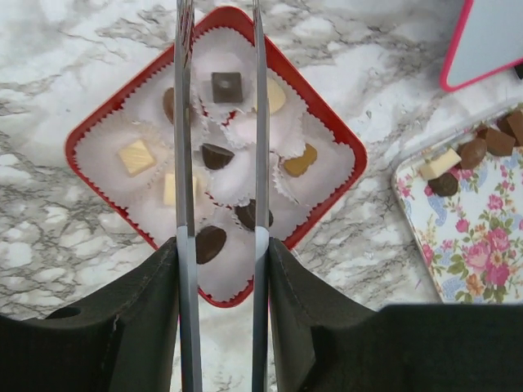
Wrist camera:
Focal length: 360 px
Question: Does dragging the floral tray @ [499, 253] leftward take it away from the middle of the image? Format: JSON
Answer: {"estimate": "no"}

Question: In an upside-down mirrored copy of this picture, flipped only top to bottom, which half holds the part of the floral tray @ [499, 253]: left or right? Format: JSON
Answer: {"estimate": "right"}

